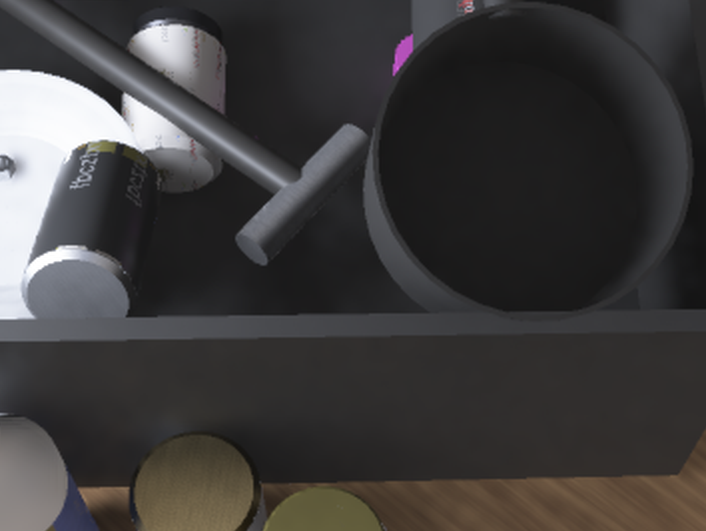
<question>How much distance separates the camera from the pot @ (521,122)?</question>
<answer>83.4cm</answer>
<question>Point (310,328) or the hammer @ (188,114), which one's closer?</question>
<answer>point (310,328)</answer>
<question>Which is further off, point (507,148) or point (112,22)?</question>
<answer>point (112,22)</answer>
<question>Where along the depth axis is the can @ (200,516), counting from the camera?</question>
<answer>79.1cm</answer>
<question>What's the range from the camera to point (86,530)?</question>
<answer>83.1cm</answer>
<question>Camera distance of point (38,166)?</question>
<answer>96.7cm</answer>
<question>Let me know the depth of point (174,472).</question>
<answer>80.3cm</answer>
